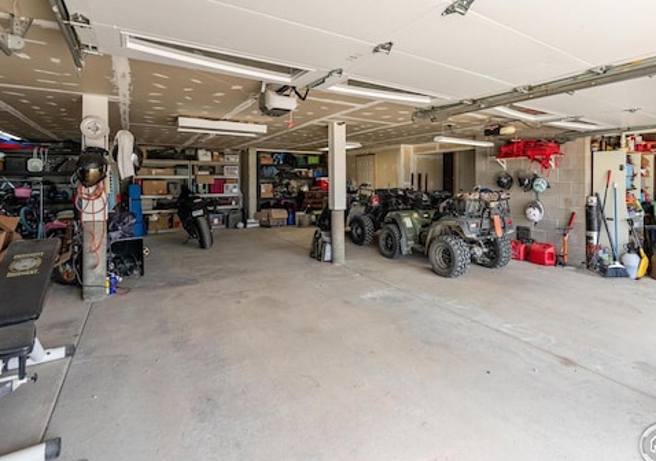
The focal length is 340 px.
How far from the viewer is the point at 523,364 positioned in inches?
94.3

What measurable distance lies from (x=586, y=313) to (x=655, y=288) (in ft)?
5.65

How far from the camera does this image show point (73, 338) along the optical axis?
3.25 metres

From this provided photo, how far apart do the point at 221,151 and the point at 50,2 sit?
8886 mm

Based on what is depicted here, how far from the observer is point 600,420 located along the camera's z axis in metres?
1.81

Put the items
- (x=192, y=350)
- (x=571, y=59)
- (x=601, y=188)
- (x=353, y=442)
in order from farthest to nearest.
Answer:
(x=601, y=188), (x=192, y=350), (x=571, y=59), (x=353, y=442)

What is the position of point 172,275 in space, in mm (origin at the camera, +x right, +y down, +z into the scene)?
(-2151, 593, 5248)

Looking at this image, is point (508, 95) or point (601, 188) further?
point (601, 188)

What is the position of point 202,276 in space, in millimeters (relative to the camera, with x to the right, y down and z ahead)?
(-1705, 608, 5135)

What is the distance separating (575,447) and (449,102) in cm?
328

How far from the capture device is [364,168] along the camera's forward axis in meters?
12.0

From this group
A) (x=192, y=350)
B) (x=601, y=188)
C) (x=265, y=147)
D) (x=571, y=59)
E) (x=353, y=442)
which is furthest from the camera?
(x=265, y=147)

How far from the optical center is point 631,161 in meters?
5.04

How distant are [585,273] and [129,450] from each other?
18.6 ft

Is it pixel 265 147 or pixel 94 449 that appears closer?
pixel 94 449

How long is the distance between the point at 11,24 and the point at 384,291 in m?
3.80

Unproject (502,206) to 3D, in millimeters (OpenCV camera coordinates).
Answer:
(2756, -386, 4976)

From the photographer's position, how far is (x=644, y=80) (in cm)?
247

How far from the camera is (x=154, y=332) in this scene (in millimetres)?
3296

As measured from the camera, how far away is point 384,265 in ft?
17.7

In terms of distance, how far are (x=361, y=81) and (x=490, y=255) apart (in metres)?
3.46

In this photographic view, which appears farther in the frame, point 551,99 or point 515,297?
point 515,297

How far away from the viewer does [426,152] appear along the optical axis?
386 inches
